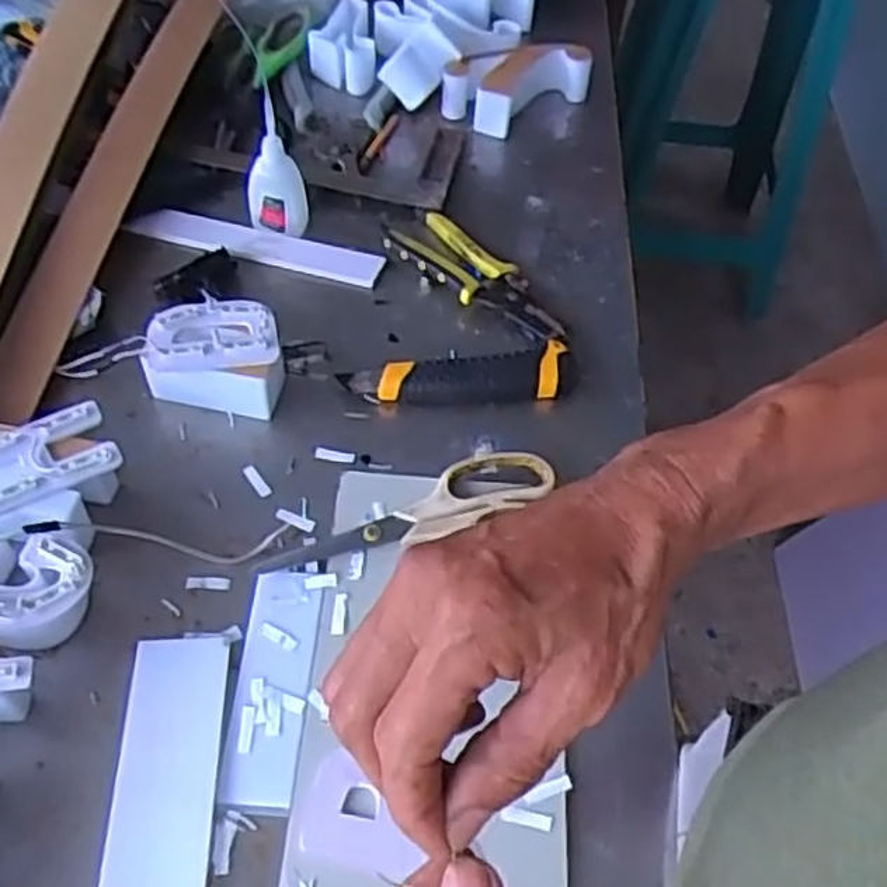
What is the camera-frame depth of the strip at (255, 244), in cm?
70.5
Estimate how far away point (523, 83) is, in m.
0.799
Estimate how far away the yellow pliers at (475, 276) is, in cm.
69.1
